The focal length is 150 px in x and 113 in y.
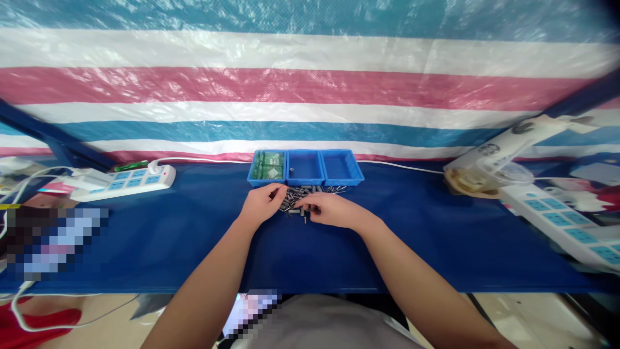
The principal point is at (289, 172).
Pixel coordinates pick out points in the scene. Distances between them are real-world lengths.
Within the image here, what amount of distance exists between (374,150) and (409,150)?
9.2 cm

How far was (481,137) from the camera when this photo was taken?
407mm

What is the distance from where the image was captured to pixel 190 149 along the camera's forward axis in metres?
0.449

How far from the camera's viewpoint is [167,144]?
1.406 feet

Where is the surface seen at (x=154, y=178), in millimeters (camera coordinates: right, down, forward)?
(-370, 21, 419)

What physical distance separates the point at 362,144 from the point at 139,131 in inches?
24.08

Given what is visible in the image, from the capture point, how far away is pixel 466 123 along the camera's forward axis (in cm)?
35.8

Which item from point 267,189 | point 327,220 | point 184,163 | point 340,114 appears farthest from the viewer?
point 184,163

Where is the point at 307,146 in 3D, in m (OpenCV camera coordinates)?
(0.053, -0.108, 0.466)

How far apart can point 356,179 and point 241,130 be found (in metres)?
0.341

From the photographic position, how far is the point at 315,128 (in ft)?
1.326

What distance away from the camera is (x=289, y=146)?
18.24 inches

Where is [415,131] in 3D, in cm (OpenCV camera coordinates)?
(31.5, -13.8, 38.4)

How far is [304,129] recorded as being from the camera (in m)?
0.408

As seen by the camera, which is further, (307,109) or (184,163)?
(184,163)

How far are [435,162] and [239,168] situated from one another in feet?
2.107

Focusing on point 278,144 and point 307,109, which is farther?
point 278,144

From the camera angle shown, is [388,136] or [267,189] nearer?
[267,189]

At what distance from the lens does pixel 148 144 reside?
43.4cm

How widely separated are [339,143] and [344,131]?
62 millimetres

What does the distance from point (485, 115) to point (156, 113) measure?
0.731m

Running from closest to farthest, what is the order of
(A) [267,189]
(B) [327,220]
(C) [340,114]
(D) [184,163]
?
(B) [327,220] < (A) [267,189] < (C) [340,114] < (D) [184,163]

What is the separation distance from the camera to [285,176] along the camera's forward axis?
39.3 cm
